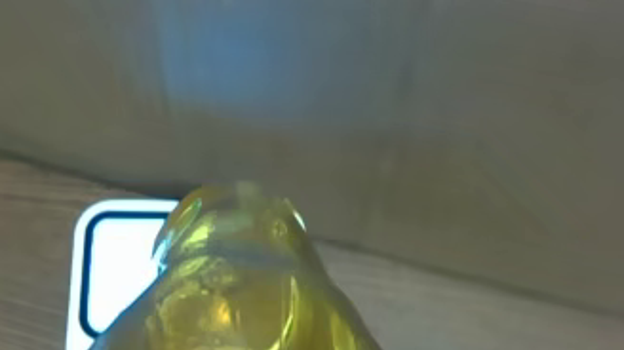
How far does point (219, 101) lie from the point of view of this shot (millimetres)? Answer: It's about 396 millimetres away.
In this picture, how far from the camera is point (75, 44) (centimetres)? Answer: About 38.9 centimetres from the camera.
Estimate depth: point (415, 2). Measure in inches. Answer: The depth is 11.9 inches.
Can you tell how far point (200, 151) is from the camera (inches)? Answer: The camera is 17.5 inches from point (200, 151).
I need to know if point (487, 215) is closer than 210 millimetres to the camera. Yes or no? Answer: No
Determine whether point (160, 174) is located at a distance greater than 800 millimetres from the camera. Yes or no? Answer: No
